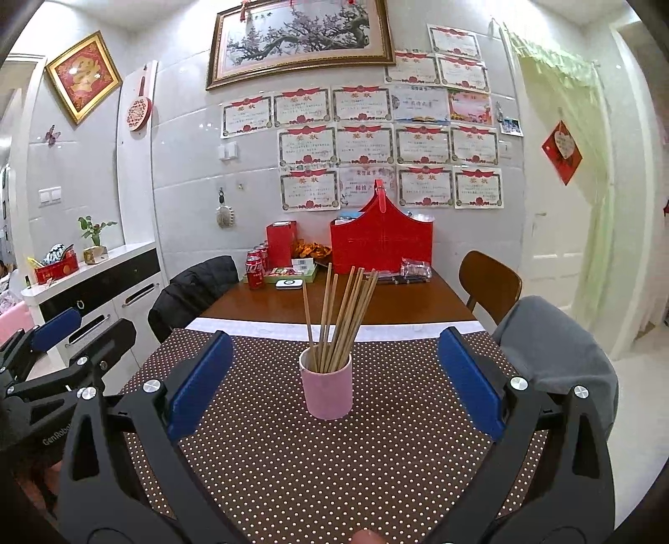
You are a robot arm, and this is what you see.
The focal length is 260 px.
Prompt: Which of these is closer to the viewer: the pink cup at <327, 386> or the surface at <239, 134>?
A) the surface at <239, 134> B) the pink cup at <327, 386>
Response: B)

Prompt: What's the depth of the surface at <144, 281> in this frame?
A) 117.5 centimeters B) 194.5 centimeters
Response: A)

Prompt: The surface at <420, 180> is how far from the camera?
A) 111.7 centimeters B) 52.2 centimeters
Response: A)

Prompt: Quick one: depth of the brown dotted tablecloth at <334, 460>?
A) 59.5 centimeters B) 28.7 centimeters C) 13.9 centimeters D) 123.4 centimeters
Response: B)

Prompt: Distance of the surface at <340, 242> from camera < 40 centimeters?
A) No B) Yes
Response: A)

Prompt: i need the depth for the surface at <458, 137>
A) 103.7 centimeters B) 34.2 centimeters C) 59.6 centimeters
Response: A)

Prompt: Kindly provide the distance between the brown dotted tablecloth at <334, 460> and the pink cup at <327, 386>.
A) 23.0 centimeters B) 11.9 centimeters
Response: B)

